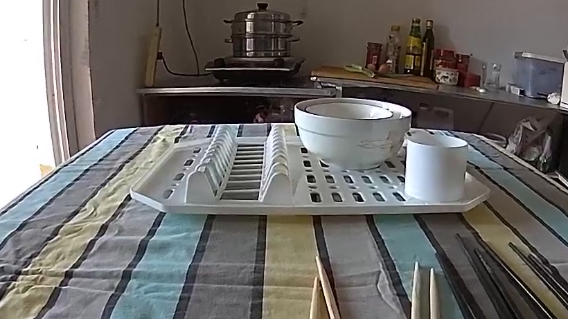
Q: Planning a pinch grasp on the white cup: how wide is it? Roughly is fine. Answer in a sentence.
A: The white cup is approximately 64 mm in width.
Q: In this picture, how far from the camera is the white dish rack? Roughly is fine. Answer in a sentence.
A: Measured from the camera, the white dish rack is 505 mm away.
